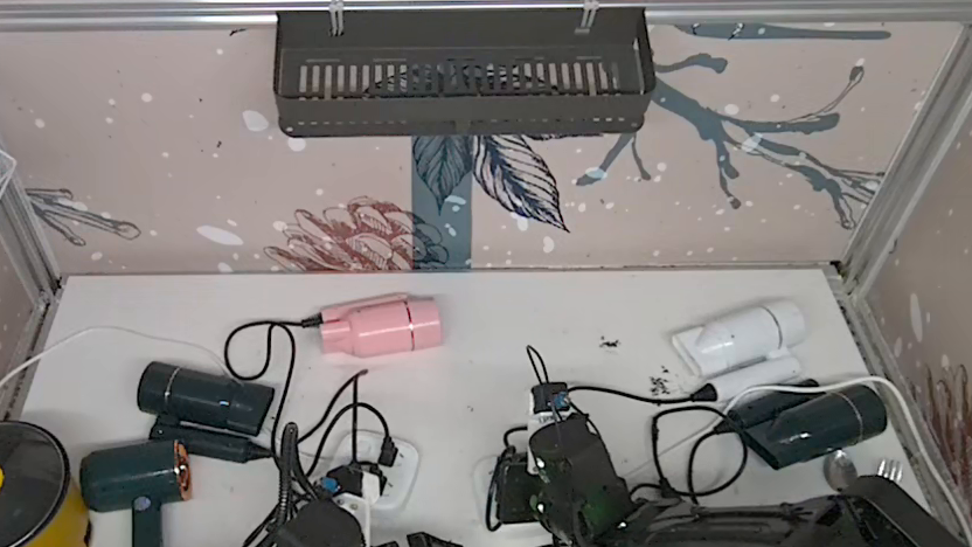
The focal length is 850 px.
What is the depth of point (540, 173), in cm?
115.9
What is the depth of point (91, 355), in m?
1.140
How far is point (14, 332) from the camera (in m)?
1.224
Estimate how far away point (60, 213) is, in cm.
119.3
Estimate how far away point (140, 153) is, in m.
1.105
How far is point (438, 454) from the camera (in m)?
1.039
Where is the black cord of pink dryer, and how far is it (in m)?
(309, 323), 1.144 m
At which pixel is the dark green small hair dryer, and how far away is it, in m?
(216, 419), 1.036 m
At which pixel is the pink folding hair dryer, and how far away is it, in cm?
(383, 324), 109.8 cm
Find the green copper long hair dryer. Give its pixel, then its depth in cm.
(141, 477), 94.4 cm
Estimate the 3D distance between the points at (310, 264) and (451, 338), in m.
0.256
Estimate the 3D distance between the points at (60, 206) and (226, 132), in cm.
27.5
